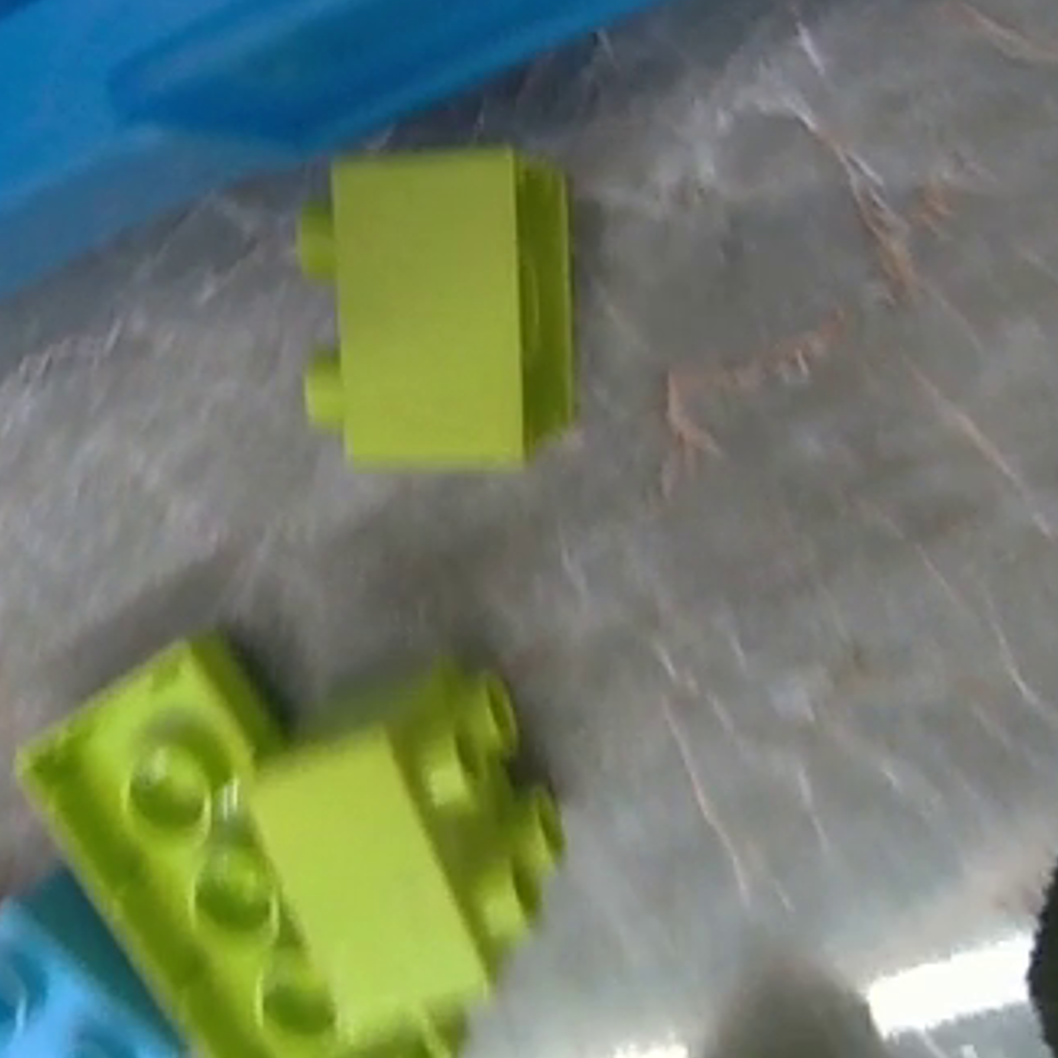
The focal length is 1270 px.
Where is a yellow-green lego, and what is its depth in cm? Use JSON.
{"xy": [442, 251], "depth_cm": 12.8}
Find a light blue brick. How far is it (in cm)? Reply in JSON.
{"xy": [37, 1056], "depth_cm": 16.8}
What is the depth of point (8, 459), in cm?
18.0
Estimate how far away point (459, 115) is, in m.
0.16
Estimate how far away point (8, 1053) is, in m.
0.17
